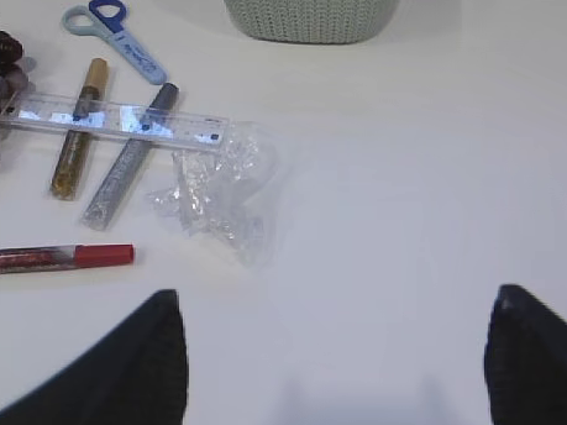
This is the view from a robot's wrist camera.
<question>Suppose the gold glitter glue tube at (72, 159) were carried across to the other side of the gripper. Would the gripper then be to the left of it, as the camera sees it?
A. yes B. no</question>
<answer>A.</answer>
<question>Suppose a toy car drives from the gold glitter glue tube straight to the photo's right side. Does it have to cross the middle of the photo?
A. yes B. no</question>
<answer>A.</answer>
